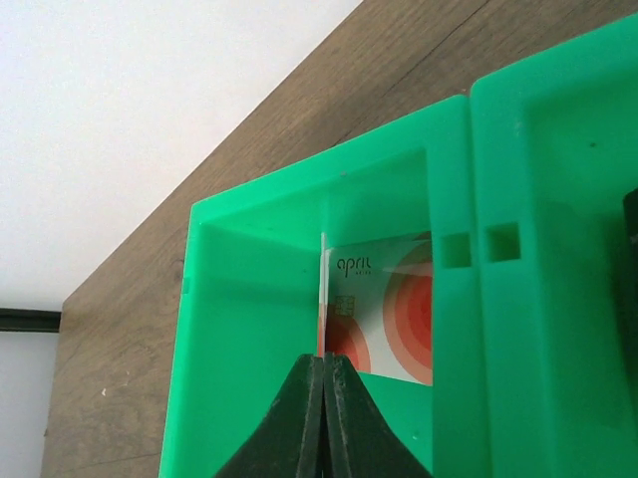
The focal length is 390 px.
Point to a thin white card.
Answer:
(324, 289)

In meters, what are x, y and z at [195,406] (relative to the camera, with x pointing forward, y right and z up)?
(0.144, -0.045, -0.063)

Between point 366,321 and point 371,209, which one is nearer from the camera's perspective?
point 371,209

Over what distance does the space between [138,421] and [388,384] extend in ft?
0.89

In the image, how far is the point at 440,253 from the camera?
0.261 feet

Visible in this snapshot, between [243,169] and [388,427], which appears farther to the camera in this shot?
[243,169]

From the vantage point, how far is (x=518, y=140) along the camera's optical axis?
7.1cm

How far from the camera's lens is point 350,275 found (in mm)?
177

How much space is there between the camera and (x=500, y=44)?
165mm

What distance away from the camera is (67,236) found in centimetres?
43.2

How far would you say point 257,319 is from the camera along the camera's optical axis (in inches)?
6.63

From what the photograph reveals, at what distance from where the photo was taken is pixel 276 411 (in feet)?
0.21

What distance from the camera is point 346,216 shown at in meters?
0.14

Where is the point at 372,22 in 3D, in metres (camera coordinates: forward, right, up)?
(0.226, 0.032, 0.127)

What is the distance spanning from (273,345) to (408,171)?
106 mm

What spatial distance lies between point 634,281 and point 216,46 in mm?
254

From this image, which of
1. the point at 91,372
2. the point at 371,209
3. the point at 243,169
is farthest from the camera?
the point at 91,372
